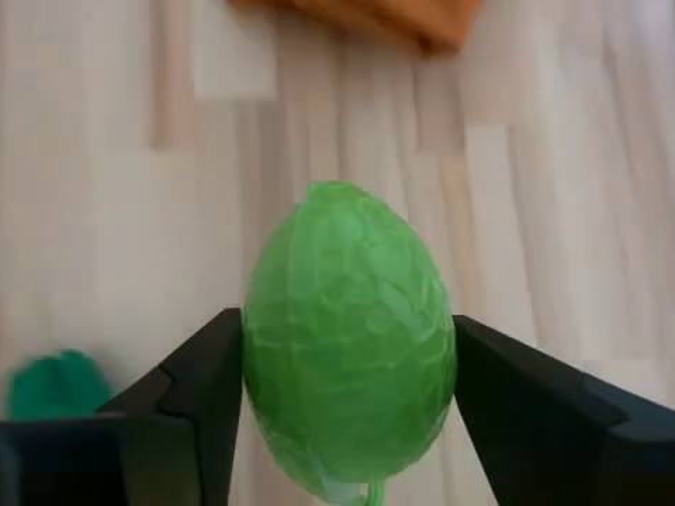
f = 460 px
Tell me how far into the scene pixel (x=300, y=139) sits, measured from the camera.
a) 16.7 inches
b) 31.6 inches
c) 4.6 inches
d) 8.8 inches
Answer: d
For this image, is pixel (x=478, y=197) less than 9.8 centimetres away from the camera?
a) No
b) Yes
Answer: a
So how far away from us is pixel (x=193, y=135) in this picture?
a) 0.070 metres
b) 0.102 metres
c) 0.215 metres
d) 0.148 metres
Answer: c
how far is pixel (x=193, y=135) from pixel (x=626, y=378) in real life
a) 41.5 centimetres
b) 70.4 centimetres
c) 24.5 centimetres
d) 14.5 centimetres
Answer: c
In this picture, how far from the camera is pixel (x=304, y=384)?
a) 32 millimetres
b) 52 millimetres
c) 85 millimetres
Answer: c
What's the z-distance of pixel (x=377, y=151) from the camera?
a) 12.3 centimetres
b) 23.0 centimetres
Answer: b
